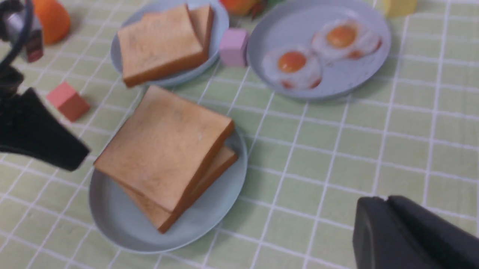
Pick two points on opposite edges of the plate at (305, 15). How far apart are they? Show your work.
True size ≈ 18.5 cm
Opposite edges: (247, 50), (389, 50)
Size in pixels = 389 − 247 = 142 px
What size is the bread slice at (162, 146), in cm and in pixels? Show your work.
True size ≈ 11.7 cm
Opposite edges: (134, 191), (192, 102)
Size in pixels = √((192 − 134)² + (191 − 102)²) = 106 px
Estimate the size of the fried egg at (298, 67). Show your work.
True size ≈ 7.8 cm
Opposite edges: (262, 67), (321, 67)
Size in pixels = 321 − 262 = 59 px
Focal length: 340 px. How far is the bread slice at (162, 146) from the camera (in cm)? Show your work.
Distance from the camera = focal length × true size / size in pixels = 340 × 11.7 / 106 = 37.5 cm
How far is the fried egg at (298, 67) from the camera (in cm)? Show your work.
Distance from the camera = focal length × true size / size in pixels = 340 × 7.8 / 59 = 44.9 cm
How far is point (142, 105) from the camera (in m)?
0.402
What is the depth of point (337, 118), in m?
0.412
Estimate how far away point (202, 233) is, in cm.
35.1
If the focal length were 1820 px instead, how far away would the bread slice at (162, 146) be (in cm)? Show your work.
Distance from the camera = focal length × true size / size in pixels = 1820 × 11.7 / 106 = 200.9 cm
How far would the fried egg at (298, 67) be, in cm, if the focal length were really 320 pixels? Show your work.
Distance from the camera = focal length × true size / size in pixels = 320 × 7.8 / 59 = 42.3 cm
